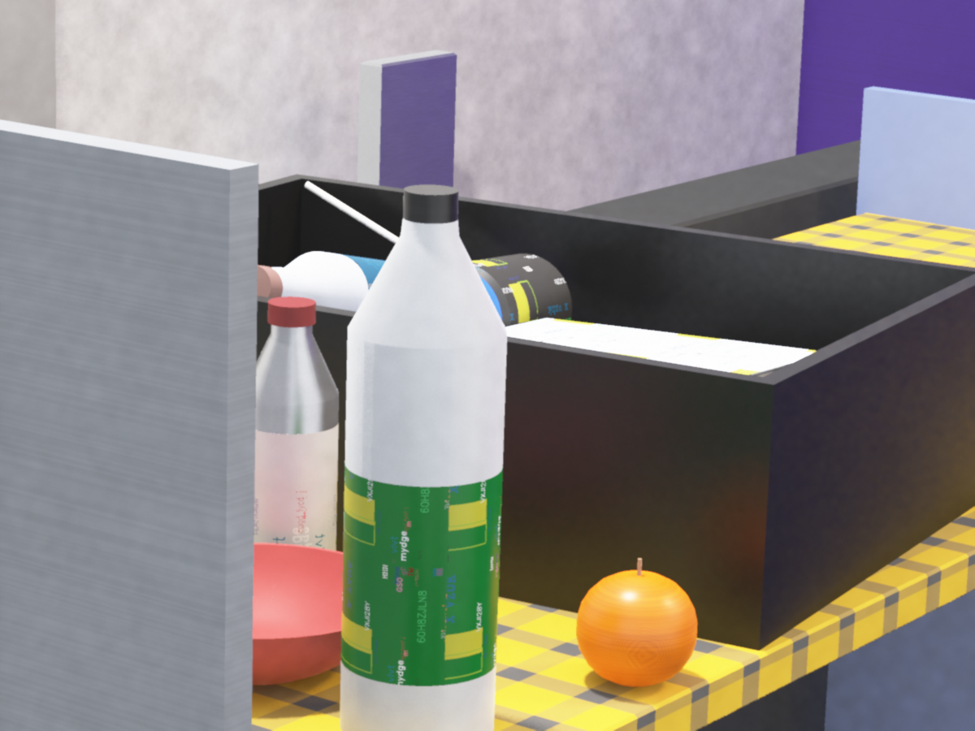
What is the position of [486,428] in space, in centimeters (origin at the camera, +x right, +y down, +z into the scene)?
(-0.1, 3.4, 166.3)

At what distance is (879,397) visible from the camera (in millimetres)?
1996

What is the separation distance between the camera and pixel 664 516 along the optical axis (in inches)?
74.49

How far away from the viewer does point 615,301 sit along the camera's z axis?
2.321 meters

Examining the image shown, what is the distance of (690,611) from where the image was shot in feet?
5.891

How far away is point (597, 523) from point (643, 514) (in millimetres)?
34

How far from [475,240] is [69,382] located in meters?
0.941

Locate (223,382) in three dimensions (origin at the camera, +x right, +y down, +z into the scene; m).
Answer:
(-0.122, 0.008, 1.397)

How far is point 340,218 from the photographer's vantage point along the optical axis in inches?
95.63

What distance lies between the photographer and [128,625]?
1462mm

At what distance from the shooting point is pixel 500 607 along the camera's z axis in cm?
194.3

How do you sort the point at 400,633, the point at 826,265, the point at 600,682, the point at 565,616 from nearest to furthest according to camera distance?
the point at 400,633, the point at 600,682, the point at 565,616, the point at 826,265

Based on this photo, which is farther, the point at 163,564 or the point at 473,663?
the point at 473,663

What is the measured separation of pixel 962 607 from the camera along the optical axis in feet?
10.759

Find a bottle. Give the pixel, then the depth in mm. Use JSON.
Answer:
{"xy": [295, 433], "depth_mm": 1899}

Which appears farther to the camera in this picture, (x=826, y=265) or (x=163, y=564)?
(x=826, y=265)

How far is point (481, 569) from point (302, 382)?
264 millimetres

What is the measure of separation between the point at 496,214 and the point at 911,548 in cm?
45.9
